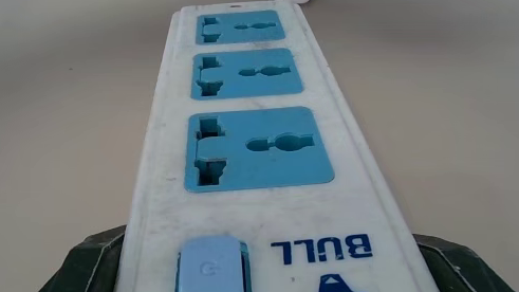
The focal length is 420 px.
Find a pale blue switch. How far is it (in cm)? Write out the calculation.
Position in the image: (210, 281)
Edge pixels: (178, 284), (244, 284)
Apparent size = 244 - 178 = 66 px
Actual size ~ 1.1 cm
Distance from the camera = focal length * actual size / apparent size = 420 * 1.1 / 66 = 7.0 cm
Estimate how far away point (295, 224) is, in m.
0.080
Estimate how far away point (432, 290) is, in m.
0.068
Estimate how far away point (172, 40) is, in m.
0.156
